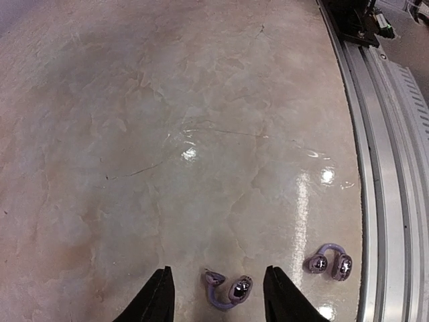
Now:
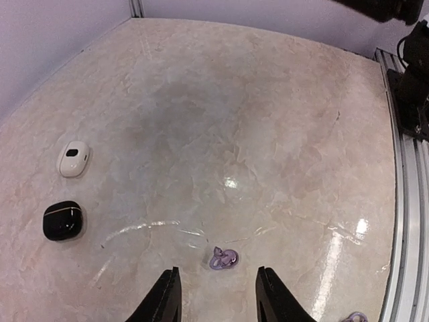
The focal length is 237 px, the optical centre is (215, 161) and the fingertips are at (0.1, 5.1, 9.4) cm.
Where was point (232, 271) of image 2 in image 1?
[140, 211]
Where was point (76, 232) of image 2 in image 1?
out of view
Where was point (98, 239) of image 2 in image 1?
[3, 205]
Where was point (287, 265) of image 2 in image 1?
[212, 192]
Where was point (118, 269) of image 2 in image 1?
[19, 234]
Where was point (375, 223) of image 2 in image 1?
[326, 128]
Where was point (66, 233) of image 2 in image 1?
out of view
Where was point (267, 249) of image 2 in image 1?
[182, 176]
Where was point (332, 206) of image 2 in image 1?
[263, 114]
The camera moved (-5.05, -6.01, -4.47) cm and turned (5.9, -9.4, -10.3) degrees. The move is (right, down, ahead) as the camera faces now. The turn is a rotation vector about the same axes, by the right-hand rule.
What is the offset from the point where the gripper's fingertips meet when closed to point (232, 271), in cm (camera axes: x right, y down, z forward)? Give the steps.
In image 1: (140, 211)
Lens distortion: too large to triangulate
Depth ~ 20.7 cm
Right of the camera ~ 1.7 cm
Down from the camera ~ 10.4 cm
From the fingertips = (right, down, depth) - fingertips = (1.7, 10.4, 20.7) - (0.1, 5.1, 9.4) = (1.6, 5.3, 11.3) cm
Would closing now pinch that exact spot? no
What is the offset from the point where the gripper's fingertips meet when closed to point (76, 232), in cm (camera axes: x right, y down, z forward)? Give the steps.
In image 1: out of view, so can't triangulate
Depth ~ 22.6 cm
Right of the camera ~ -15.5 cm
Down from the camera ~ 7.9 cm
From the fingertips = (right, down, depth) - fingertips = (-15.5, 7.9, 22.6) - (0.1, 5.1, 9.4) = (-15.6, 2.8, 13.2) cm
Would closing now pinch that exact spot? no
